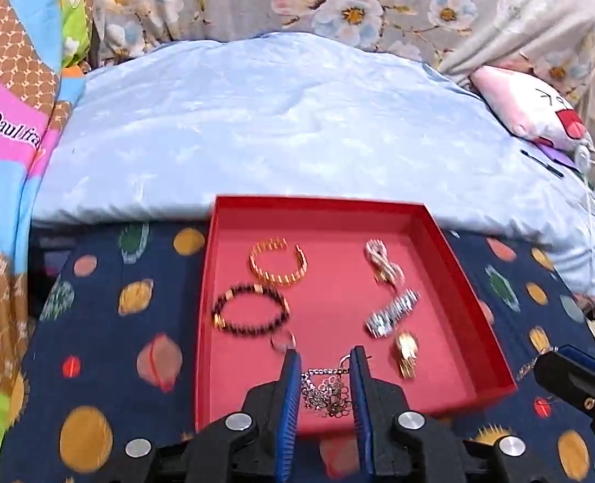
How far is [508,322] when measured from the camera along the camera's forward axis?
0.316 meters

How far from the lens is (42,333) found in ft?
0.813

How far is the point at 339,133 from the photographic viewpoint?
52.4cm

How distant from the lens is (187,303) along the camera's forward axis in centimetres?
29.7

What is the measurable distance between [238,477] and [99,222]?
0.370 metres

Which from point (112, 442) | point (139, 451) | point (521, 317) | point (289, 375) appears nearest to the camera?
point (139, 451)

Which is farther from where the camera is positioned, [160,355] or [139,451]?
[160,355]

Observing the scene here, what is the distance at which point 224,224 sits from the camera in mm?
362

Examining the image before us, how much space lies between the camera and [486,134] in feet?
2.384

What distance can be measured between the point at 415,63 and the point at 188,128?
34.36 inches

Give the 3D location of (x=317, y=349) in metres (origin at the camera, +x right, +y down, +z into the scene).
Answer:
(0.017, 0.092, 0.275)

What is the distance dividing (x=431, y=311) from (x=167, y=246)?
0.290m

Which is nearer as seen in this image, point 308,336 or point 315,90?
point 308,336

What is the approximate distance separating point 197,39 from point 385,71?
1.964ft

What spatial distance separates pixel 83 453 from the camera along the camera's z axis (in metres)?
0.177

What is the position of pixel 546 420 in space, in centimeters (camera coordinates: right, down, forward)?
(24.3, 17.2, 22.5)

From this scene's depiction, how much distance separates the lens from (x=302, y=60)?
0.852 metres

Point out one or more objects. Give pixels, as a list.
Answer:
- small ring (283,341)
- beaded bracelet (251,311)
